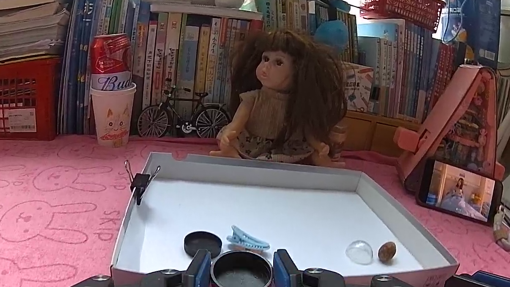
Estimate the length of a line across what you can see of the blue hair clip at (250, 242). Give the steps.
Real span ≈ 3.3 cm
Endpoints: (232, 234), (265, 250)
Apparent span = √((265 - 232)² + (250 - 234)²) = 37 px
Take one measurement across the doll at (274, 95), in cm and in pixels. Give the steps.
Real span ≈ 19.7 cm
Endpoints: (232, 91), (346, 102)
Apparent span = √((346 - 232)² + (102 - 91)²) = 115 px
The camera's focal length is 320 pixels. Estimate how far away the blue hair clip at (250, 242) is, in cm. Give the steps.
Distance from the camera = focal length · real span / apparent span = 320 · 3.3 / 37 = 28.5 cm
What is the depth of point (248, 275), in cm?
16.3
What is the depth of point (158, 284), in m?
0.092
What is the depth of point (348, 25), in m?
0.602
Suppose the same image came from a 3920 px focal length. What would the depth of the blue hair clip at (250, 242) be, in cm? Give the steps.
Distance from the camera = focal length · real span / apparent span = 3920 · 3.3 / 37 = 349.6 cm
